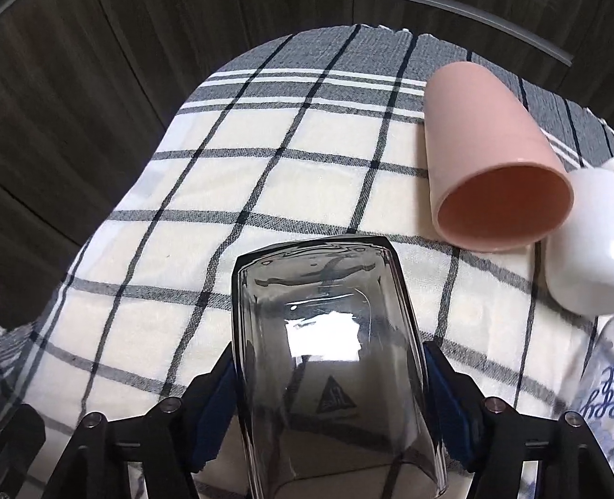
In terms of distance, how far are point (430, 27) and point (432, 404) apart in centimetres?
85.4

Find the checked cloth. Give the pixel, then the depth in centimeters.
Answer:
(280, 191), 17.5 centimeters

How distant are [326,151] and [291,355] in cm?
14.1

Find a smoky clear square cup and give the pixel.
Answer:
[333, 358]

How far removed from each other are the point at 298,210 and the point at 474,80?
0.131 metres

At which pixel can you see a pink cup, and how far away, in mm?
(491,157), 96 mm

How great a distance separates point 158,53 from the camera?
0.581 metres

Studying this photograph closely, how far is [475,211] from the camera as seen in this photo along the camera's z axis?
0.472ft

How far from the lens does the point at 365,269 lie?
3.73 inches

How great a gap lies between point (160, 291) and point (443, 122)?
18.1 centimetres

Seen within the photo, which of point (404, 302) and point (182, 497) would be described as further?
point (404, 302)

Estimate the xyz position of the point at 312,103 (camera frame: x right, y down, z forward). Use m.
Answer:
(0.003, -0.114, 0.210)

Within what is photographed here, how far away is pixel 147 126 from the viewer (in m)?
0.685

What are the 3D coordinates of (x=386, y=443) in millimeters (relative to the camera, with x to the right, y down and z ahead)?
(22, 57, 70)

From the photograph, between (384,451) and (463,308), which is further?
(463,308)

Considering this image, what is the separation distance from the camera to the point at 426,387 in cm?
7.9

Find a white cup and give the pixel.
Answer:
(596, 248)

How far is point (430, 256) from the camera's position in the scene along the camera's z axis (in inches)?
5.91

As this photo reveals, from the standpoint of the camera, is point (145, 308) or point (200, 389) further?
point (145, 308)

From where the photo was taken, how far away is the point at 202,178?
0.187 m

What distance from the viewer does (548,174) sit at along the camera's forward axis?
0.333ft
